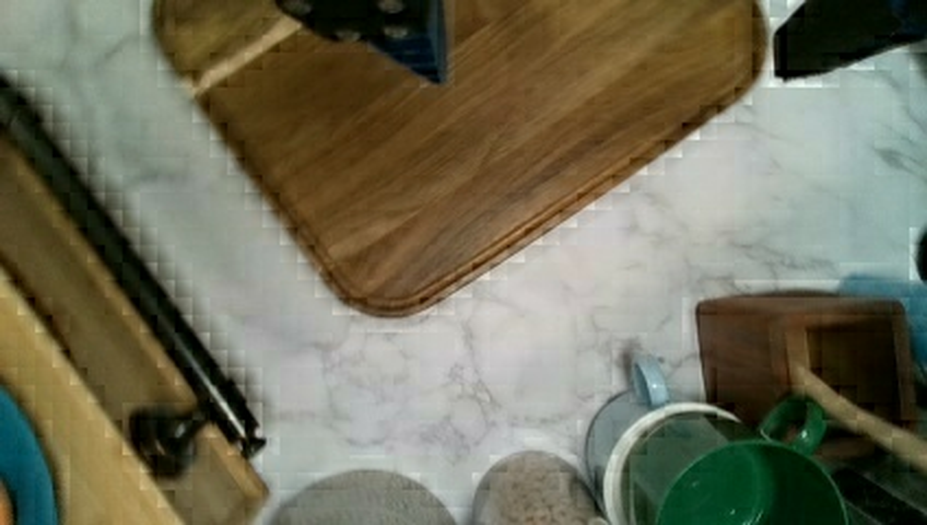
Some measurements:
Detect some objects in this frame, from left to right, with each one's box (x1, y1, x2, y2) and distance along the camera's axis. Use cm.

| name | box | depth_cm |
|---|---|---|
| blue plate | [0, 387, 59, 525] | 35.9 |
| wooden box | [0, 133, 267, 525] | 40.4 |
| wooden cutting board | [0, 267, 184, 525] | 37.6 |
| wooden cutting board | [155, 0, 767, 315] | 49.8 |
| light blue mug | [584, 354, 737, 523] | 46.1 |
| green mug | [621, 398, 848, 525] | 38.3 |
| wooden box | [697, 295, 916, 455] | 44.8 |
| wooden spoon | [789, 363, 927, 475] | 36.2 |

